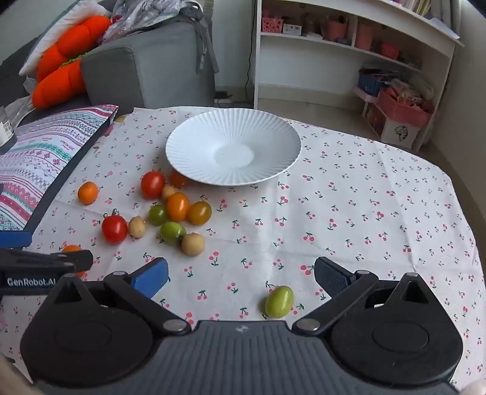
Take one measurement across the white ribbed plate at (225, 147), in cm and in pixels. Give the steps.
Physical size ~ 23.5 cm
Opposite edges: (165, 150), (301, 144)
Size in the image = sqrt((301 - 165)**2 + (150 - 144)**2) = 136 px
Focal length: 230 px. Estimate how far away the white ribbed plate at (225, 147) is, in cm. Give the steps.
Depth = focal length * physical size / size in the image = 230 * 23.5 / 136 = 39.7 cm
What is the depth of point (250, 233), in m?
0.31
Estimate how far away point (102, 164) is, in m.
0.38
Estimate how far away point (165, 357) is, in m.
0.04
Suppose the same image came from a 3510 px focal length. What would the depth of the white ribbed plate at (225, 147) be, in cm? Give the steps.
Depth = focal length * physical size / size in the image = 3510 * 23.5 / 136 = 606.5 cm
